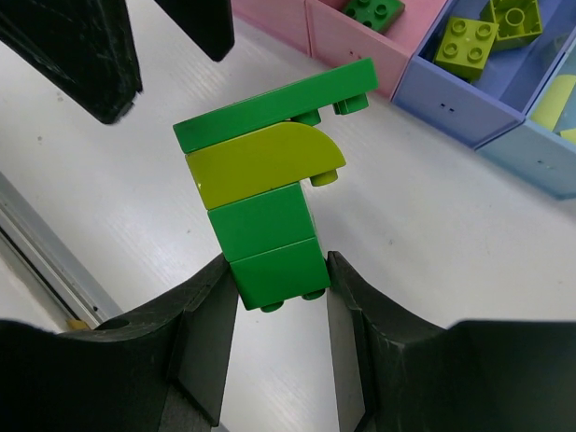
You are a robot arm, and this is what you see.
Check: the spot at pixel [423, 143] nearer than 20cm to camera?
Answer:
Nope
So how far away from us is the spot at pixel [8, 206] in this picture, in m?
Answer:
Approximately 0.319m
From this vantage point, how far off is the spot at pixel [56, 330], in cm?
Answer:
Approximately 30.1cm
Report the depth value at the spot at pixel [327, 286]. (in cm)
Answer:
Approximately 12.7cm
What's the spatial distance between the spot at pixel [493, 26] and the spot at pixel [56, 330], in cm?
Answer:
Approximately 39.5cm
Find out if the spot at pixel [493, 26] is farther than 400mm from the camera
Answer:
Nope
